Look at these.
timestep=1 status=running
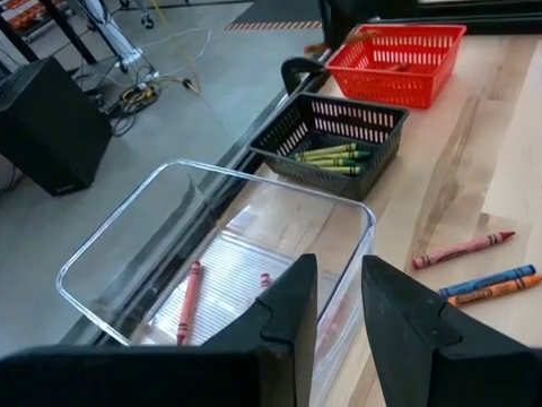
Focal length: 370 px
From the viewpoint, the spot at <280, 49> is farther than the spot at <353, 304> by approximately 2.35m.
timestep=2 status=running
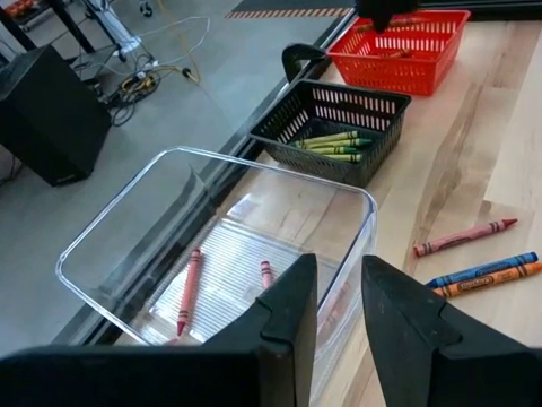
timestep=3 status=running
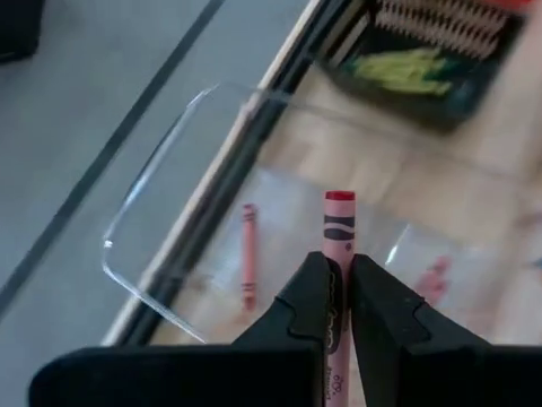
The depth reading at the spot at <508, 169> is 0.28m.
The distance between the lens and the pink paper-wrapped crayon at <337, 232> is 0.10m.
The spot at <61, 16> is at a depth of 2.02m.
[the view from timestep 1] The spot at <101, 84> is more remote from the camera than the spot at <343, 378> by 2.82m.
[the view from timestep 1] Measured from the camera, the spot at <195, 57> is 3.08m away.
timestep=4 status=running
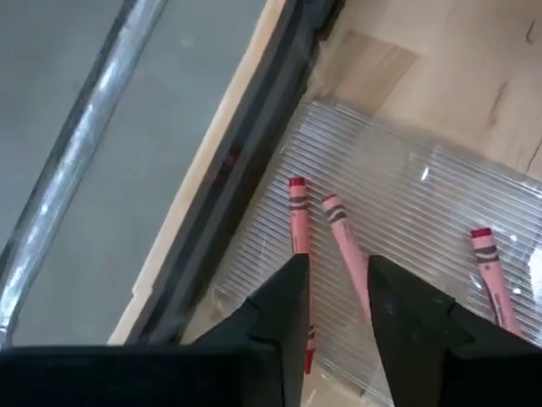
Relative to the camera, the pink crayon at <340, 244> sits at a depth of 0.18m.
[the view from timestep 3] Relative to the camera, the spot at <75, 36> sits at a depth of 1.92m.
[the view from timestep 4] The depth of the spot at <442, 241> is 0.16m.
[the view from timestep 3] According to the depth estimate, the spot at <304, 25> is 0.38m from the camera.
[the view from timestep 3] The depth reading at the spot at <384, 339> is 0.06m.
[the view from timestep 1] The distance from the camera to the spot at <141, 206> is 0.38m.
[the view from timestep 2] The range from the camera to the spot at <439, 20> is 0.46m.
